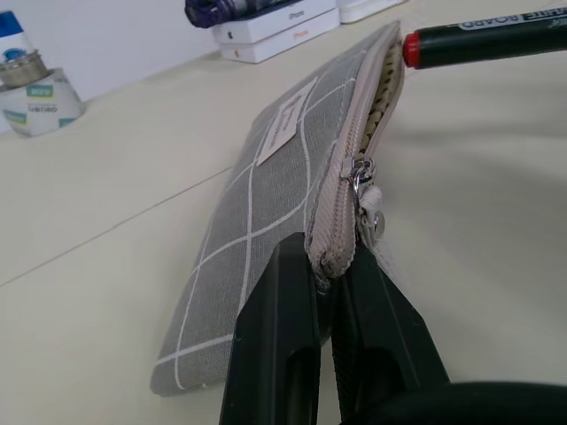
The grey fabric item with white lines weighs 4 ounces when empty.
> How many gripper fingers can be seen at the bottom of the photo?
Two
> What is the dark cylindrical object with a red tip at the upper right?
It is a whiteboard marker.
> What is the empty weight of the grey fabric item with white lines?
4 ounces
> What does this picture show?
A dark gripper is holding one end of a grey checked zip pouch on a pale tabletop, with a marker, tape and boxes nearby.
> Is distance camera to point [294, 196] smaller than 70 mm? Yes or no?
no
